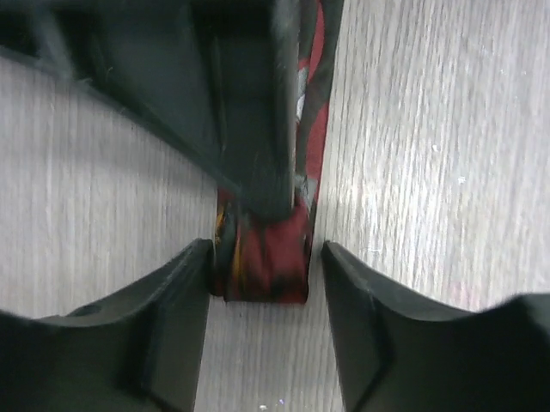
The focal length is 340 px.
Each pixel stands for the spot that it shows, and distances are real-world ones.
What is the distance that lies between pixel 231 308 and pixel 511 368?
5.13 inches

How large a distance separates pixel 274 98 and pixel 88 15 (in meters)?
0.052

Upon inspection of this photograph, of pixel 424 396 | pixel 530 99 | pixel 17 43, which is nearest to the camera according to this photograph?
pixel 424 396

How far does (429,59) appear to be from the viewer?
148 mm

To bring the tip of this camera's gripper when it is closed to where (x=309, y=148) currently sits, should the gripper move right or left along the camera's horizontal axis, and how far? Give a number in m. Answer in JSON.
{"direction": "right", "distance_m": 0.018}

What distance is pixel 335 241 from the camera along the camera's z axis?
15.3 centimetres

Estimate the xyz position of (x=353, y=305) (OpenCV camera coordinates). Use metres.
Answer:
(0.022, 0.028, 0.096)

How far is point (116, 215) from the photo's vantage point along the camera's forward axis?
0.156 metres

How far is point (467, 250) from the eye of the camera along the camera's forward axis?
15.2 cm

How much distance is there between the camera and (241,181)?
0.120m

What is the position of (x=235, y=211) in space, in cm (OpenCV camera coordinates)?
(-1.6, 0.1, 13.3)

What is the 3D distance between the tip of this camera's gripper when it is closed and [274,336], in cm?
4.3

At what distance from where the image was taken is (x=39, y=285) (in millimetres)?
158

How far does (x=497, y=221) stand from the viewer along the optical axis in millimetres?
151

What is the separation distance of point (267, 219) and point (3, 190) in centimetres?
12.8

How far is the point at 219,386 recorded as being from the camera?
0.159m

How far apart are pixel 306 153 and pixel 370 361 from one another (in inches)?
3.51

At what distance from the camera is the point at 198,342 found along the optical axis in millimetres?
119

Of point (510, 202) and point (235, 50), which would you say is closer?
point (235, 50)

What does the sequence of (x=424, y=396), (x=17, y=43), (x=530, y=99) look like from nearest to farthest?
(x=424, y=396) → (x=17, y=43) → (x=530, y=99)

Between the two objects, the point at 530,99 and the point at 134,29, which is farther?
the point at 530,99

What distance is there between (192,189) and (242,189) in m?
0.041

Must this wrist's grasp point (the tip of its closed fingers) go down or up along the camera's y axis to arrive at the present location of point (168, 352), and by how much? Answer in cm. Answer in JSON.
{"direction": "down", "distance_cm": 1.9}

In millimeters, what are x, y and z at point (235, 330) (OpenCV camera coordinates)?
(-19, 57, 157)

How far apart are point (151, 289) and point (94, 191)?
8.8 cm

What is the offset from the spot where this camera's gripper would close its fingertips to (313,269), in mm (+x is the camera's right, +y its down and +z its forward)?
(20, 10, 5)

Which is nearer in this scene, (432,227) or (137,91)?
(137,91)
